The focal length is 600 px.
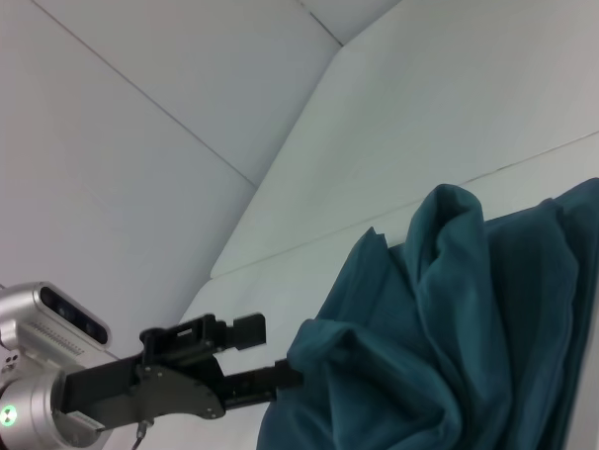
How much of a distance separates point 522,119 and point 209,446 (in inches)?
17.17

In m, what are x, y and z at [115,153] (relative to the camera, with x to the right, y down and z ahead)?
(-0.300, -0.116, 0.987)

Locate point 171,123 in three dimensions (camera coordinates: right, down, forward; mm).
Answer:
(-223, -178, 1051)

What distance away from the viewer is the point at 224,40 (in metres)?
1.133

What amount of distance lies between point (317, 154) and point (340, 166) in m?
0.132

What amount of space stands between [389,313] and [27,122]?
27.24 inches

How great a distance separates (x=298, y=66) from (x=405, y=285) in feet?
2.726

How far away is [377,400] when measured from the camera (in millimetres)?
387

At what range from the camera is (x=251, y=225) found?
1006 millimetres

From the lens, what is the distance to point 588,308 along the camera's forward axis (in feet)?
1.106

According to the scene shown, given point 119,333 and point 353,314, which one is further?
point 119,333

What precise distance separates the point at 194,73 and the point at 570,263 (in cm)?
85.8

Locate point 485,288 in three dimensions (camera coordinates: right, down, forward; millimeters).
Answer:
(114, 39, 367)

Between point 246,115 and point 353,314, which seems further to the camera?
point 246,115

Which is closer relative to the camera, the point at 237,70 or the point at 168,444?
the point at 168,444

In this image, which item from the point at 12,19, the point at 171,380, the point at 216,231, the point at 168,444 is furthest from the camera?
the point at 216,231

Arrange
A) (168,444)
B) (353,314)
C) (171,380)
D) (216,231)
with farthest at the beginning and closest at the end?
1. (216,231)
2. (168,444)
3. (353,314)
4. (171,380)

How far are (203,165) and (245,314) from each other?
1.295ft

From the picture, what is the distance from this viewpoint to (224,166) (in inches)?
43.22

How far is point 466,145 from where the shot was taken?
0.586 m

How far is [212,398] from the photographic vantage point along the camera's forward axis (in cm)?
43.2

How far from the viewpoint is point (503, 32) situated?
693 millimetres

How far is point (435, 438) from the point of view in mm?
339
